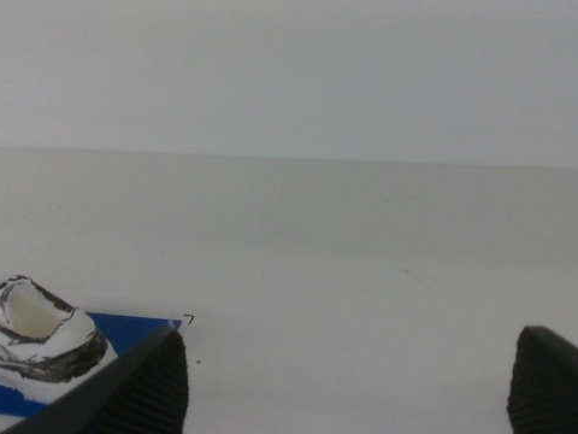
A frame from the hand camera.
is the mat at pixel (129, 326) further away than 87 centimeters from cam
No
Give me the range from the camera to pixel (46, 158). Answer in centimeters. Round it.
About 68 centimeters.
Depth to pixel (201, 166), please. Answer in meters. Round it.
It's 0.64 meters away.
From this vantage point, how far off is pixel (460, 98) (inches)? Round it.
It's about 23 inches away.
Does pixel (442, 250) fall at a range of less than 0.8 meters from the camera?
Yes
